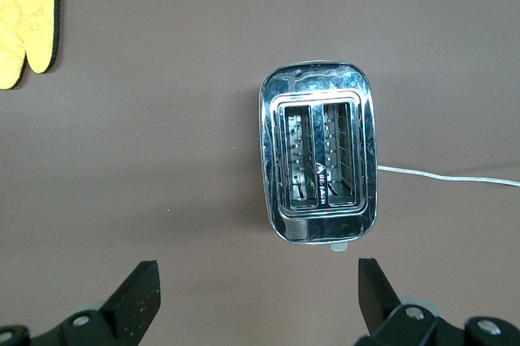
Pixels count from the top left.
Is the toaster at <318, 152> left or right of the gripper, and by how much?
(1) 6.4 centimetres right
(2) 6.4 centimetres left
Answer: 1
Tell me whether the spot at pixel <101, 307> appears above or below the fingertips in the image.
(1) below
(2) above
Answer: 1
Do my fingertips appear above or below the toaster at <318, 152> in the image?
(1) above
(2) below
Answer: 2
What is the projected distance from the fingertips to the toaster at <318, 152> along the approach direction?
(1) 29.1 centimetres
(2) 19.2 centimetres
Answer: 1
